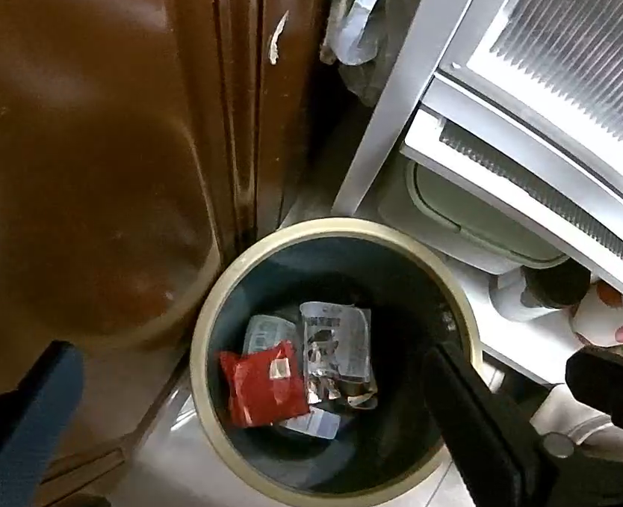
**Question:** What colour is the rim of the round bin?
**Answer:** Cream or pale yellow.

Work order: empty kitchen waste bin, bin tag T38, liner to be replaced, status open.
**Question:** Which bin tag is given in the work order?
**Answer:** T38

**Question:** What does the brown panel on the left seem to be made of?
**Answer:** It seems to be made of varnished wood.

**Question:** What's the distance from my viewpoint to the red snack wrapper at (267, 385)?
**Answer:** 0.468 m

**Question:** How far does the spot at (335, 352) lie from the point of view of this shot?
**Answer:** 0.514 m

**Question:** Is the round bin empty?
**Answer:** No, it has items inside.

